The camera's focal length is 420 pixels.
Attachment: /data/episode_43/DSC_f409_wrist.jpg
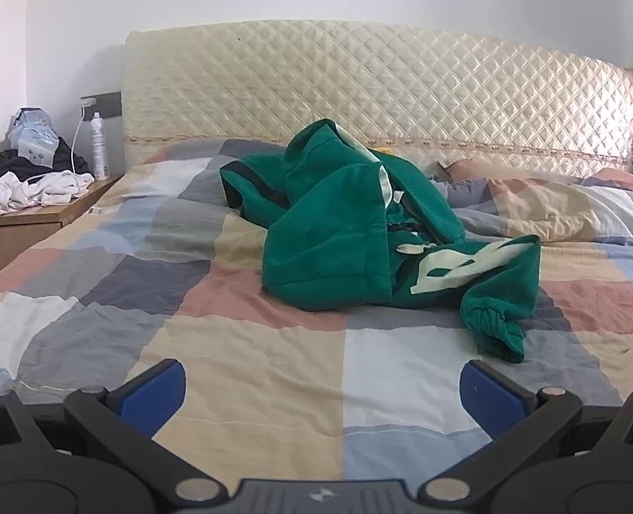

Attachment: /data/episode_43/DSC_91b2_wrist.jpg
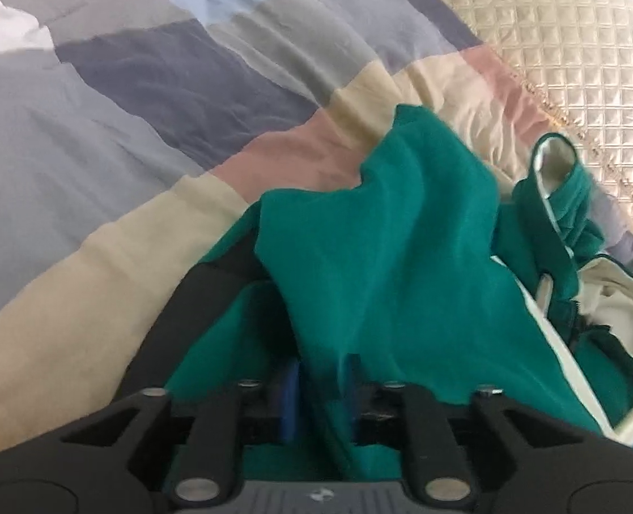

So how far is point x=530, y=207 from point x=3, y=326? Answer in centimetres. 39.1 cm.
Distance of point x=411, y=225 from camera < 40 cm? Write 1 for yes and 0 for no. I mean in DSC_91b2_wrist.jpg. 1
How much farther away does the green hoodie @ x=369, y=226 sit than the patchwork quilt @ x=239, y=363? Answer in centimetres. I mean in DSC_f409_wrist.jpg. 15.9 cm.
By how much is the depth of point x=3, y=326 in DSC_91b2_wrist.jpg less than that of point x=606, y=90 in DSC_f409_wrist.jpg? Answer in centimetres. 111.1 cm.
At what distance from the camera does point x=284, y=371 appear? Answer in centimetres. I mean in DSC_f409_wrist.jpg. 51.0 cm.
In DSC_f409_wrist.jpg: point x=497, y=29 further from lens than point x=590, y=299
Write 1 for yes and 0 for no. 1
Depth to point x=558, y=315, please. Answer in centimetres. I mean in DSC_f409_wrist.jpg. 61.1 cm.
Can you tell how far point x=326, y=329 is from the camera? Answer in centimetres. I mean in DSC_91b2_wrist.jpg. 16.3 cm.
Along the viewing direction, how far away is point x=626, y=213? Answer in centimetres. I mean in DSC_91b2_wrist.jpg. 84.4 cm.
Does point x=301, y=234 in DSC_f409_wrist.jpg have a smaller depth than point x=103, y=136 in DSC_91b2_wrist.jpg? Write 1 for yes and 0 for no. 0
